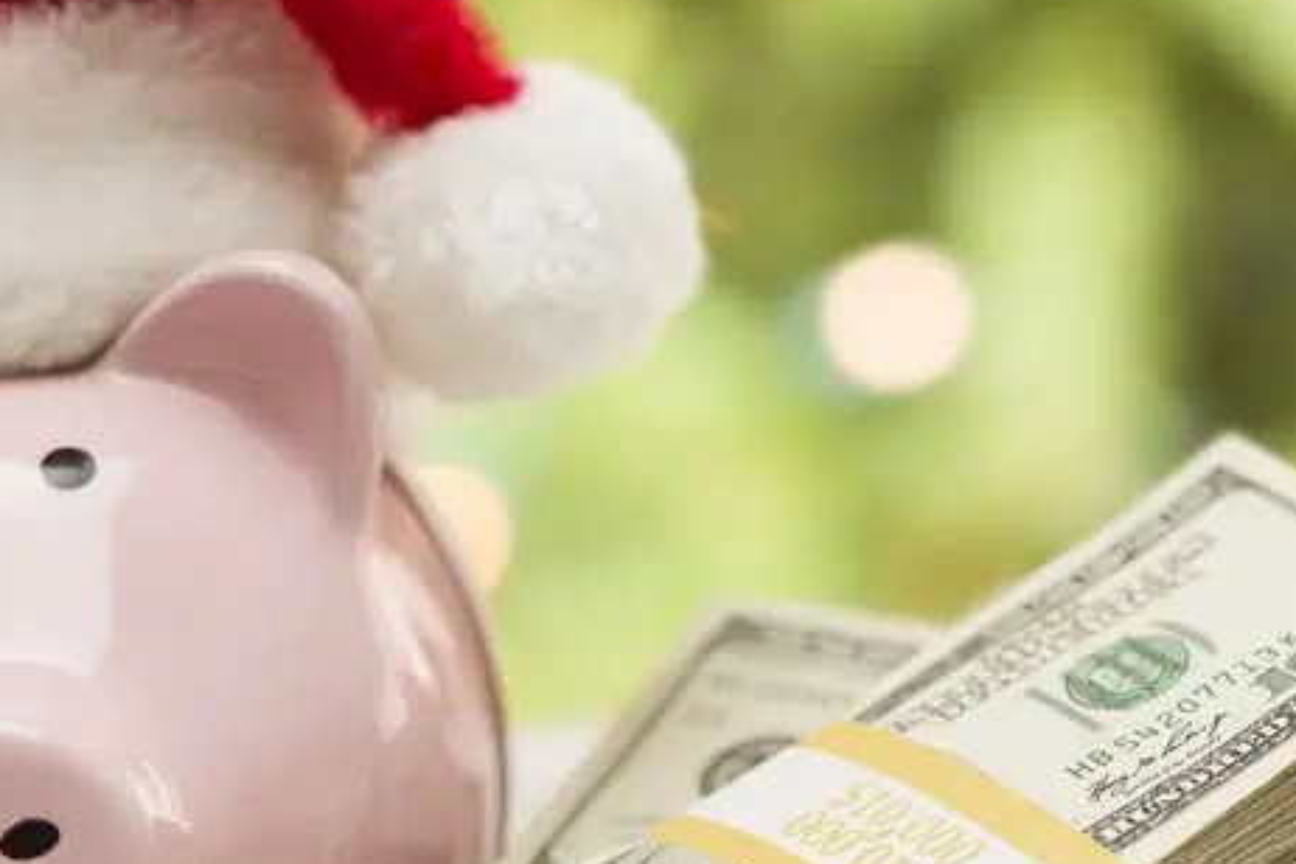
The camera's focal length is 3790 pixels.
- Hey, how wide's the white pom pom?
- 4.2 centimeters
- Roughly how far is the pig's ear at (273, 360) from the hundred dollar bill at (1070, 697) in the actual scene?
- 10.6 centimeters
